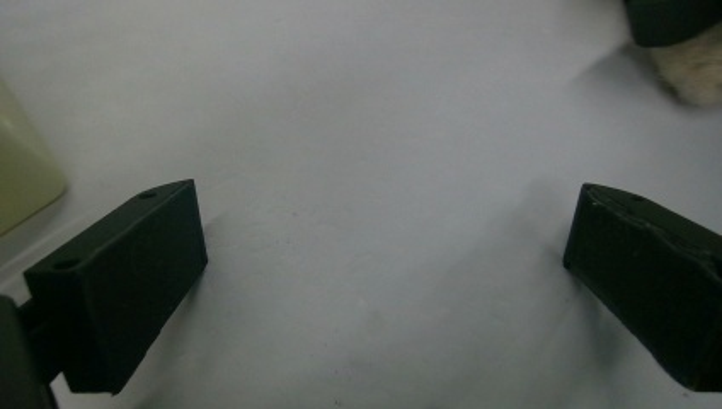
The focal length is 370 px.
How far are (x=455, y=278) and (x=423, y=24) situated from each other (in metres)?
0.091

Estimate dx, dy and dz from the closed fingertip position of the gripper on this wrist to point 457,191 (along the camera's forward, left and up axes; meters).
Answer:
(-0.007, -0.017, 0.006)

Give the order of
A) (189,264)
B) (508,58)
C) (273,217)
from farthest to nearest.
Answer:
(508,58), (273,217), (189,264)

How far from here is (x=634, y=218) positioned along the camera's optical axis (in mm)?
65

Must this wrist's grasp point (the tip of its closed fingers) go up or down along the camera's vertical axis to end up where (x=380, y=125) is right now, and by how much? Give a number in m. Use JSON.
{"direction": "up", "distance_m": 0.026}

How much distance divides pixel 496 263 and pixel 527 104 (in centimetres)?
5.5

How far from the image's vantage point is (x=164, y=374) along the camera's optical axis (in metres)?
0.084

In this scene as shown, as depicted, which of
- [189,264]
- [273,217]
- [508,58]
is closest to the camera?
[189,264]

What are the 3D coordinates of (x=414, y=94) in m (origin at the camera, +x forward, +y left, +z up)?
(0.118, -0.017, 0.035)

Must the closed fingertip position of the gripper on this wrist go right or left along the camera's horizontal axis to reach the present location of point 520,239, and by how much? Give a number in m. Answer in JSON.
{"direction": "right", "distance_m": 0.033}

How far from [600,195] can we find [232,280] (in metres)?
0.085

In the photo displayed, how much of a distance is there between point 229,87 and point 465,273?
3.57 inches

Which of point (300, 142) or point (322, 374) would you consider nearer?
point (322, 374)

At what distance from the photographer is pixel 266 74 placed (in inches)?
4.72

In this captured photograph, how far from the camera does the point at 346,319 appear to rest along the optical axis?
89 millimetres

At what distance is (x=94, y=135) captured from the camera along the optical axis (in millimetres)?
109

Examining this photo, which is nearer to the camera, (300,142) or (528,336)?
(528,336)

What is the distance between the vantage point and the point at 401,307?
0.091 metres

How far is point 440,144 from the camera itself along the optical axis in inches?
4.36

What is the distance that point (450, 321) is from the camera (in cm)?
9.0

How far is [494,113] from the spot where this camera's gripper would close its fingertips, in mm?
45

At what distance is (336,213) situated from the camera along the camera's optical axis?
0.330 ft

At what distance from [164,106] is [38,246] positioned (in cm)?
5.1

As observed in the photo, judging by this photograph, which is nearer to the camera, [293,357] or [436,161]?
[293,357]

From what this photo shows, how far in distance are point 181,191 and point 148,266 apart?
0.056ft

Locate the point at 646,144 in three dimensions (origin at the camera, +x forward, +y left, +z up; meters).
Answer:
(0.113, -0.088, 0.019)

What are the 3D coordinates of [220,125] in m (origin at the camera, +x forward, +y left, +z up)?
(0.111, 0.042, 0.024)
